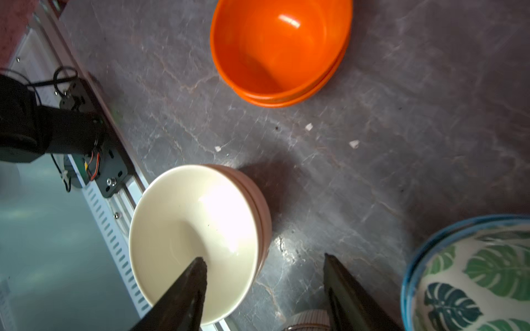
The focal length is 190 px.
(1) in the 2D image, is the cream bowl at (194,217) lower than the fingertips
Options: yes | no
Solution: no
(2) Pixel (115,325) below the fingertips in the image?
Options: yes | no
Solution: yes
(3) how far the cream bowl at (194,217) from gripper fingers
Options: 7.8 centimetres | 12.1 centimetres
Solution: 12.1 centimetres
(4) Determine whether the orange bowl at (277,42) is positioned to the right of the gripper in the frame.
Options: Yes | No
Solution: Yes
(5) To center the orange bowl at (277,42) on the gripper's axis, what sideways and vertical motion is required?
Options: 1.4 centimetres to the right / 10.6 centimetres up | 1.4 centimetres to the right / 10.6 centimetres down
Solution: 1.4 centimetres to the right / 10.6 centimetres up
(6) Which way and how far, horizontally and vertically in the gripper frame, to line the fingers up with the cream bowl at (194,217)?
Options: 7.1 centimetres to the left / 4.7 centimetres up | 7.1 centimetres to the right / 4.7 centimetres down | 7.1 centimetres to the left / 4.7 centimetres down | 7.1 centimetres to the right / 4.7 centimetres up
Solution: 7.1 centimetres to the left / 4.7 centimetres down
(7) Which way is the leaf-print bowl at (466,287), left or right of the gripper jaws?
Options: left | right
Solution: right
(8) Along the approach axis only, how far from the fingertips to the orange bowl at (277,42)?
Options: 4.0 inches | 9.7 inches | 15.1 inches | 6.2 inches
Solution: 6.2 inches
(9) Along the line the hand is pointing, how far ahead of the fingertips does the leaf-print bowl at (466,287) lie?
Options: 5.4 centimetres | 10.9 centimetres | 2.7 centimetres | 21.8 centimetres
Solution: 2.7 centimetres
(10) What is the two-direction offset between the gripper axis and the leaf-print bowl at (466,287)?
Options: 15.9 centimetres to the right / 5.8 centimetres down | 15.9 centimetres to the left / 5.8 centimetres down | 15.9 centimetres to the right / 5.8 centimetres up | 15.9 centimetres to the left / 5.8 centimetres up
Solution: 15.9 centimetres to the right / 5.8 centimetres down
